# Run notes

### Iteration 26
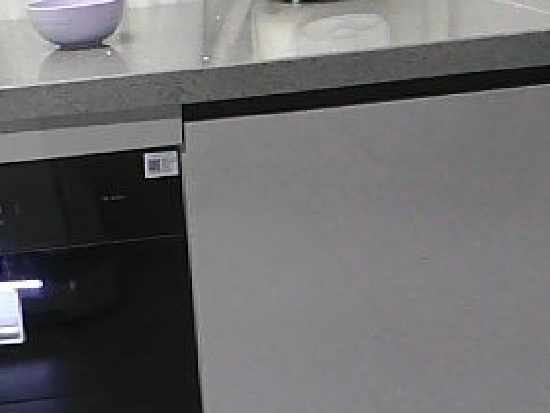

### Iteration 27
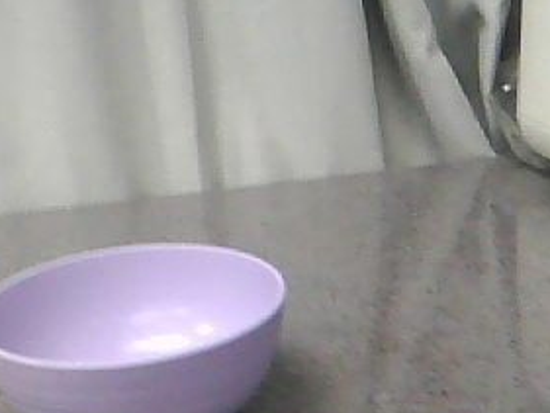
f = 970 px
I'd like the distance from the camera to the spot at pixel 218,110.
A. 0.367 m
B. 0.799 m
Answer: B.
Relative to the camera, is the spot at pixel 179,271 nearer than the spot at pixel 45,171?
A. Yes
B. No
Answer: A.
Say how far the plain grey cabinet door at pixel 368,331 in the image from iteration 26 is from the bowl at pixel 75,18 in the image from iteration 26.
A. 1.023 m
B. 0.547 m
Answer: B.
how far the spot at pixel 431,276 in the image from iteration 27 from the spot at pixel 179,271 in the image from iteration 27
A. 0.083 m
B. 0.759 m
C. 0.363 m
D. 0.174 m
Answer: D.
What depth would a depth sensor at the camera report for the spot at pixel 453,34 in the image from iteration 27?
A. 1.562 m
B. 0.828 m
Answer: B.
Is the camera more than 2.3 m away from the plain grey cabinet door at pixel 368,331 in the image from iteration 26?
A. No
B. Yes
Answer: A.
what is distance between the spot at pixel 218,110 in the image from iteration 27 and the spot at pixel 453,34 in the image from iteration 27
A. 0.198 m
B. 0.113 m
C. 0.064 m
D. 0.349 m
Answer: A.
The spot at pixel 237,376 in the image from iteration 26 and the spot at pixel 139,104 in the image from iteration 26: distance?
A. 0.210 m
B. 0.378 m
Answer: B.
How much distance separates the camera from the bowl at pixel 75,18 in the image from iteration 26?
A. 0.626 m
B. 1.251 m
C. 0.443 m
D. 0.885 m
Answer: B.
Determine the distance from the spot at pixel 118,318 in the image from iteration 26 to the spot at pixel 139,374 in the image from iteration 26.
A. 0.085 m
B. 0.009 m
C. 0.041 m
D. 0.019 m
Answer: A.
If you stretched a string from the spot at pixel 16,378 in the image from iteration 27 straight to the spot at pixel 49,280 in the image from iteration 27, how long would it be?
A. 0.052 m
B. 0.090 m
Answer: B.
